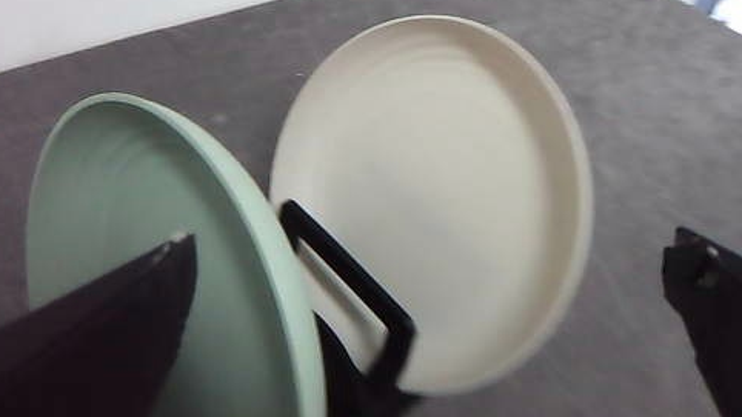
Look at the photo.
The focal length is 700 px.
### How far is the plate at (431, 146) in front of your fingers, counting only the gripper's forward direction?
Around 27.3 cm forward.

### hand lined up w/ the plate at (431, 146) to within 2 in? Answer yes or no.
No.

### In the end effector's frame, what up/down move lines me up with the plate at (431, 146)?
It's 9.5 cm down in the gripper's frame.

